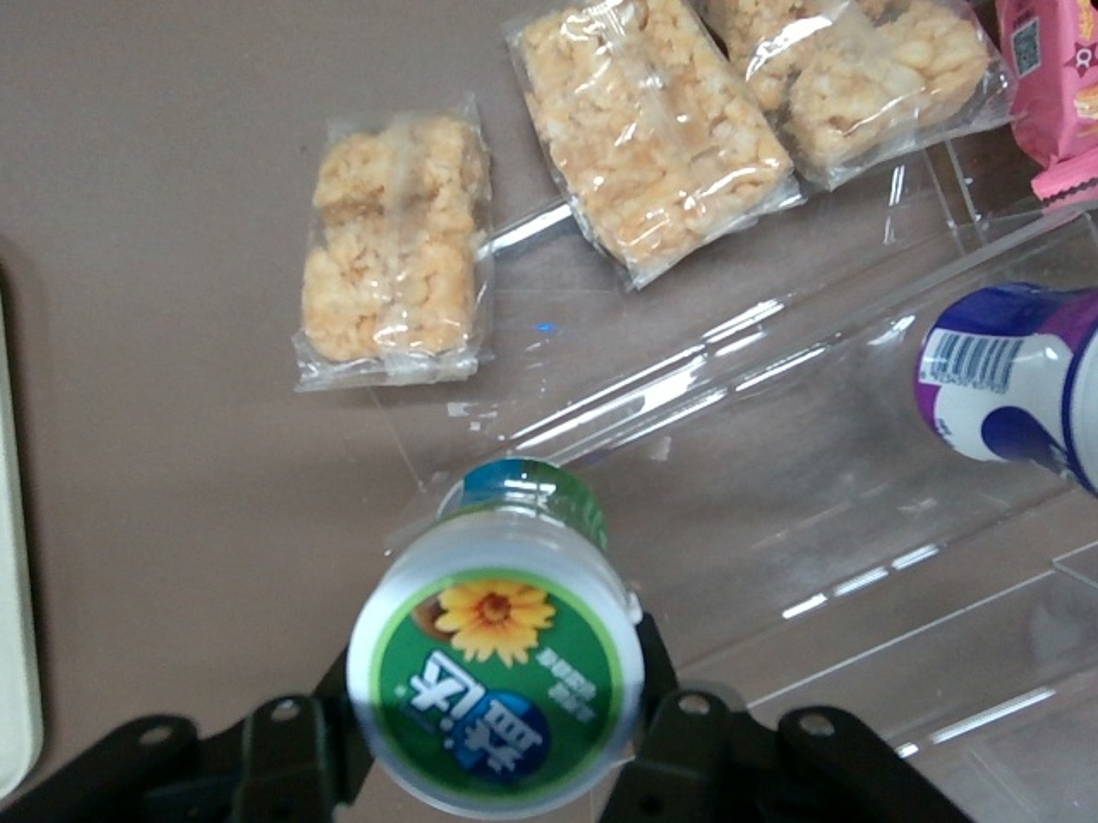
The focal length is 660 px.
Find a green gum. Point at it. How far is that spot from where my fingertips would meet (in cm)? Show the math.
Where the fingertips would meet: pixel (515, 639), depth: about 15.5 cm
Green gum: pixel (498, 669), depth: about 11.7 cm
Forward = object depth - fingertip depth = 11.7 - 15.5 = -3.8 cm
Right of the fingertips: about -0.1 cm
Down from the fingertips: about -0.8 cm
Straight-line distance = sqrt(forward^2 + right^2 + down^2) = sqrt((-3.8)^2 + (-0.1)^2 + (-0.8)^2) = 3.9 cm
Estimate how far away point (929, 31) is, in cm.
21.4
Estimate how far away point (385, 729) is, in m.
0.12
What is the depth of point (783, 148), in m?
0.22
